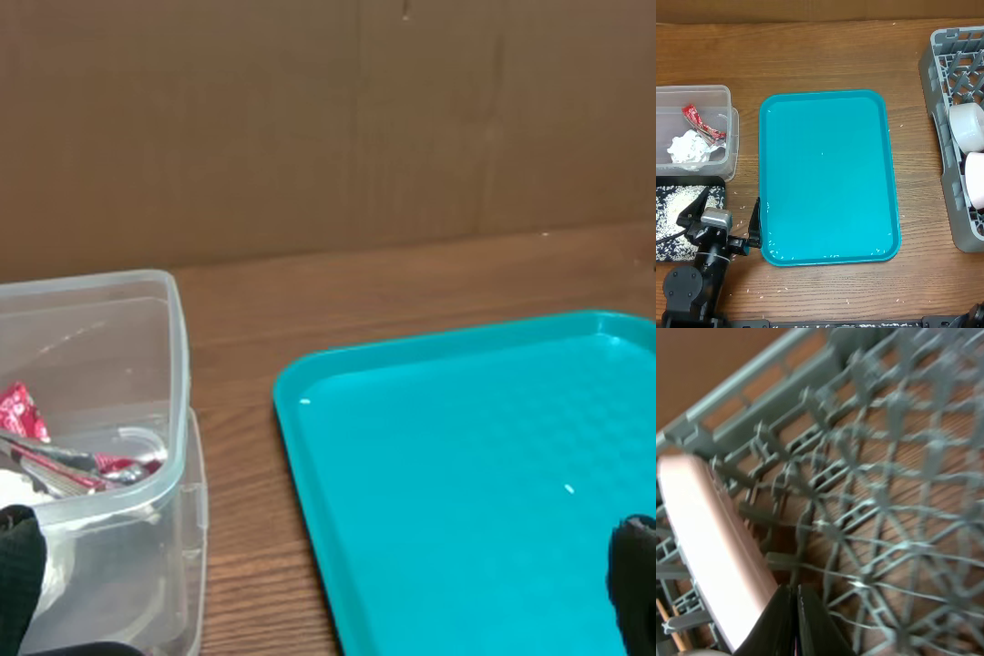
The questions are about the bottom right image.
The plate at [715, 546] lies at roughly 17.4 cm from the camera.
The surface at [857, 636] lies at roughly 28.2 cm from the camera.
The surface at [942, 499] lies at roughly 29.7 cm from the camera.
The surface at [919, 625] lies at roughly 27.2 cm from the camera.
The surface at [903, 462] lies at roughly 31.7 cm from the camera.
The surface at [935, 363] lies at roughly 32.2 cm from the camera.
